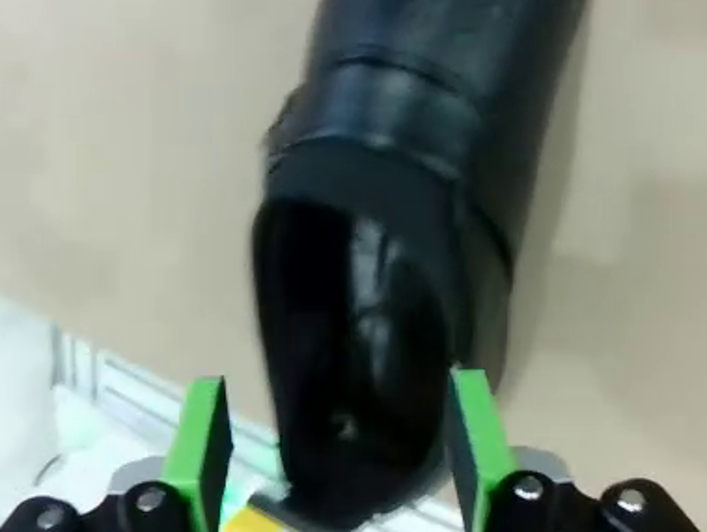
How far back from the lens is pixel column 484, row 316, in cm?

Approx. 17.1 cm.

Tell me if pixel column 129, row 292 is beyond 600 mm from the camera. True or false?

False.

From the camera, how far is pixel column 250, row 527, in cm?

Approx. 50.7 cm.

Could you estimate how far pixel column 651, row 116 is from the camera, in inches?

Approx. 8.1 in.

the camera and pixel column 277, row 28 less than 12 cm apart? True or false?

False.

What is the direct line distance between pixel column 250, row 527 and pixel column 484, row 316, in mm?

Approx. 405 mm.

